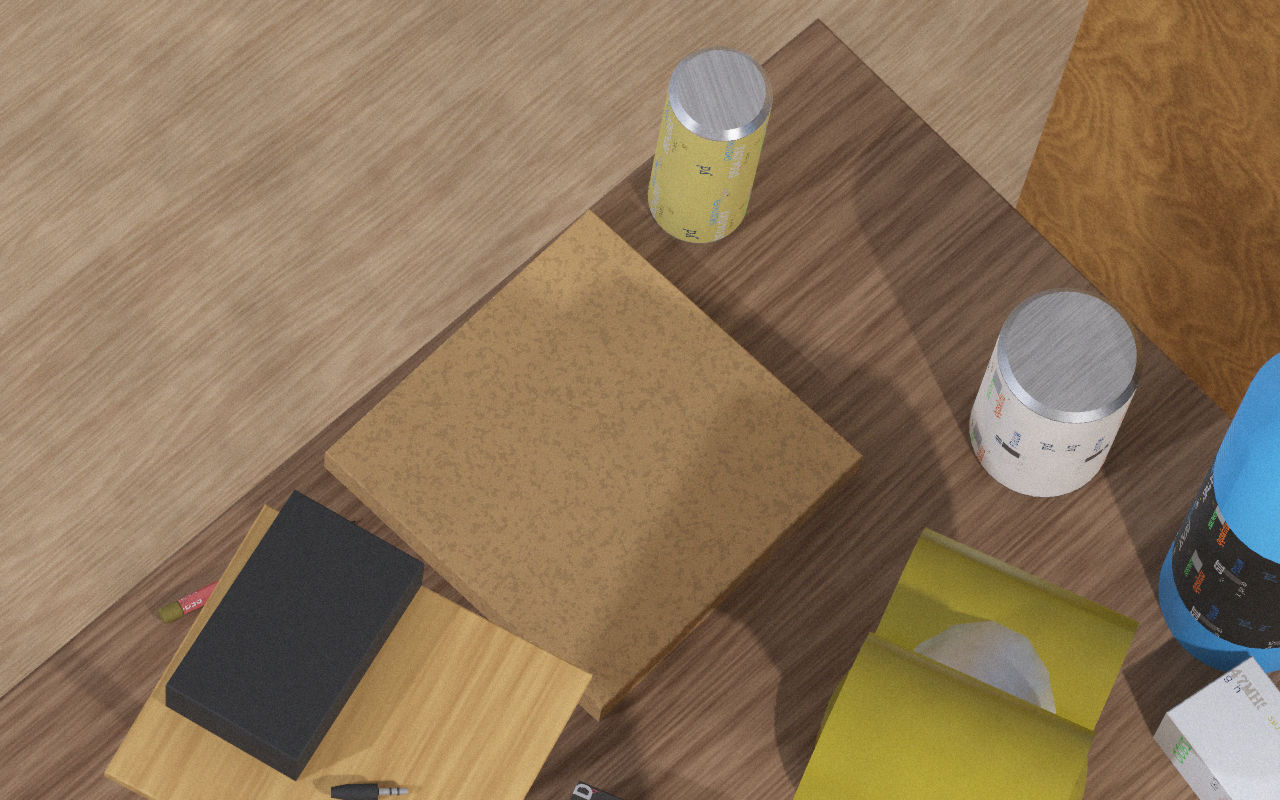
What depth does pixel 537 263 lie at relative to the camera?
273.7cm

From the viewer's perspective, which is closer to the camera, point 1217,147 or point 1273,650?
point 1273,650

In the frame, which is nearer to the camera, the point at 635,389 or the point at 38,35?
the point at 635,389

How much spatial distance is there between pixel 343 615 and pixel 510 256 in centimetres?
121.8

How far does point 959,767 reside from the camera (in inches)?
92.26

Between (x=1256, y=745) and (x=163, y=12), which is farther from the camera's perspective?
(x=163, y=12)

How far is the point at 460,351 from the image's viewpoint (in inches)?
106.86

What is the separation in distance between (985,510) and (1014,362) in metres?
0.12

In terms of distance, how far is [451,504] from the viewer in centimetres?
268.1

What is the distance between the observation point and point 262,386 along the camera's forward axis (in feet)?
11.62

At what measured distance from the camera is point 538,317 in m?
2.73

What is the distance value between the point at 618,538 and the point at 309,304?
922mm

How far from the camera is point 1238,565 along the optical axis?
258.6 centimetres

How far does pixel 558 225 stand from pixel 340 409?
20.3 centimetres

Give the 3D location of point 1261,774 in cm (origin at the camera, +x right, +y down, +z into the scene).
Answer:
(31.1, 18.8, 264.0)

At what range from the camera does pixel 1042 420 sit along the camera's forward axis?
8.657 feet

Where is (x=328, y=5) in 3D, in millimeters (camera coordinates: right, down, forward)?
(-216, -274, 3657)
